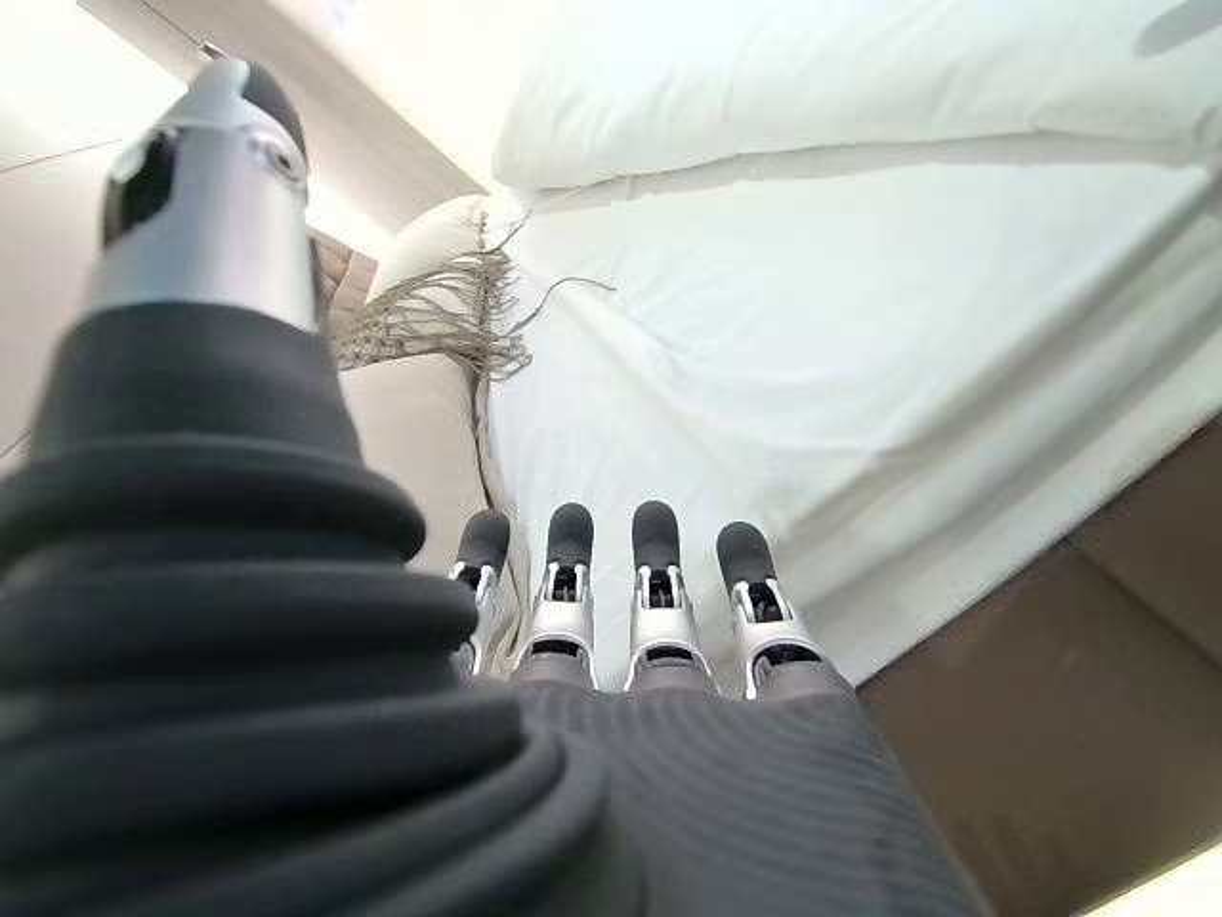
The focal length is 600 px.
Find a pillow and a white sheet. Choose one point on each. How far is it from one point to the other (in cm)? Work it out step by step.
Pillow: pixel (642, 86), depth ≈ 77.5 cm
White sheet: pixel (902, 358), depth ≈ 42.7 cm
Difference in the image plane ≈ 40.3 cm
Depth difference = 77.5 - 42.7 = 34.8 cm
Straight-line distance = √(difference in the image plane² + depth difference²) = √(40.3² + 34.8²) = 53.2 cm
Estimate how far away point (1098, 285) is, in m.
0.380
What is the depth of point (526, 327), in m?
0.962
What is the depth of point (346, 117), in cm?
251.9
